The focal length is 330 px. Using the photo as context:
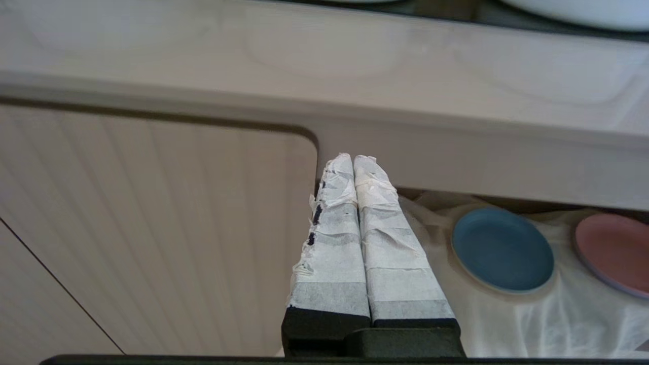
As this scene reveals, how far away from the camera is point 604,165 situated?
34.0 cm

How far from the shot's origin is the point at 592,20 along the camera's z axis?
0.511m

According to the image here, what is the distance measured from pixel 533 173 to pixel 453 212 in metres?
0.415

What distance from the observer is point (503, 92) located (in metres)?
0.359

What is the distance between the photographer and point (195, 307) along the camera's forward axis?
21.65 inches

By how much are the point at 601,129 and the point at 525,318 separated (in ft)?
1.433

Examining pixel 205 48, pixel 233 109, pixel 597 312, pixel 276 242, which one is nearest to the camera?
pixel 233 109

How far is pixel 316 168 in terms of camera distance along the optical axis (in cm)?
34.6

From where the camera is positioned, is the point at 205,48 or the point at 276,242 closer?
the point at 205,48

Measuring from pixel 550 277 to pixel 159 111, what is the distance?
706mm

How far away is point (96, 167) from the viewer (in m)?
0.354

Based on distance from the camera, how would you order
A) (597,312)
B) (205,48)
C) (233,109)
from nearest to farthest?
(233,109)
(205,48)
(597,312)

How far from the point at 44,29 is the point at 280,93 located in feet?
1.022

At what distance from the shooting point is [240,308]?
1.788 feet

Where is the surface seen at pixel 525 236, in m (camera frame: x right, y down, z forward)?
(0.425, 0.106, 0.696)

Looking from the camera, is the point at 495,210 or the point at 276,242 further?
the point at 495,210

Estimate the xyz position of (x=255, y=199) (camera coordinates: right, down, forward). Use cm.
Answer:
(-7.8, 1.5, 37.6)

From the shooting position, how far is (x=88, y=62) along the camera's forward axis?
1.105 feet

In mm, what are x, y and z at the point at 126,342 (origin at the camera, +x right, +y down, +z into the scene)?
(-403, 319, 670)

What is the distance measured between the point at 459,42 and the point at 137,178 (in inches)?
17.63

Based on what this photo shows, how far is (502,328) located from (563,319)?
13.1 centimetres

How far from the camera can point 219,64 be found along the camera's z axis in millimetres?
353
